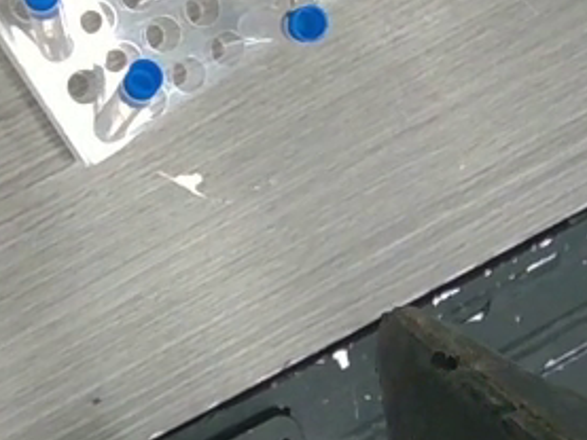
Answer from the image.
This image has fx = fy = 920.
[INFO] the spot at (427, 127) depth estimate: 43.5 centimetres
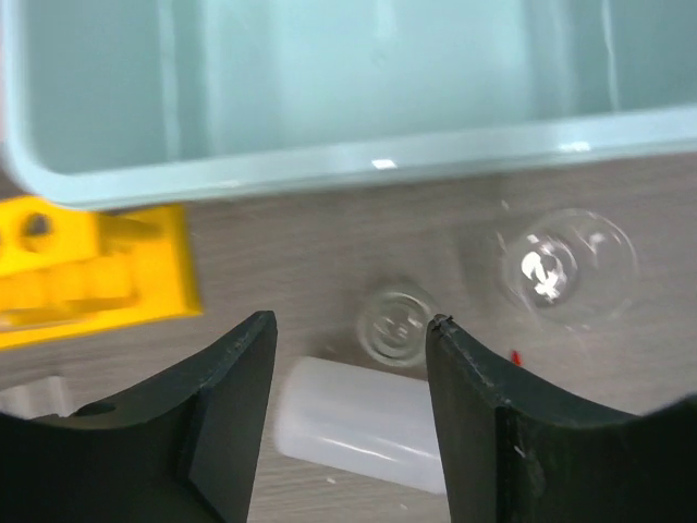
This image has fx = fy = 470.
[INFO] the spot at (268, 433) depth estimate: 31.6 centimetres
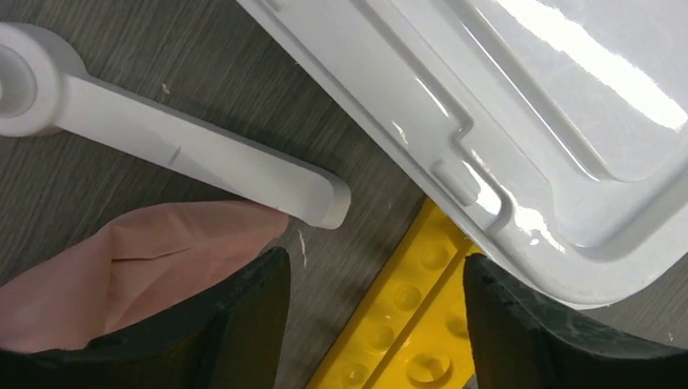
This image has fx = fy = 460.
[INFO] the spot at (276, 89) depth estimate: 26.8 centimetres
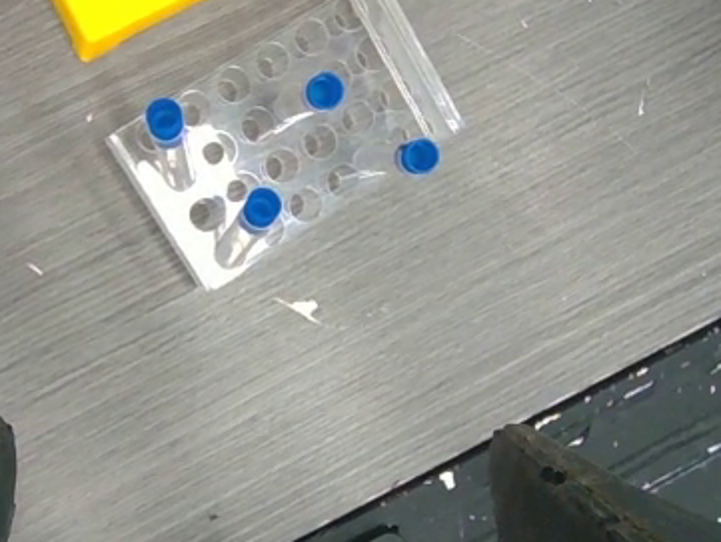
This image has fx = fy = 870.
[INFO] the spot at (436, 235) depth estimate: 41.5 centimetres
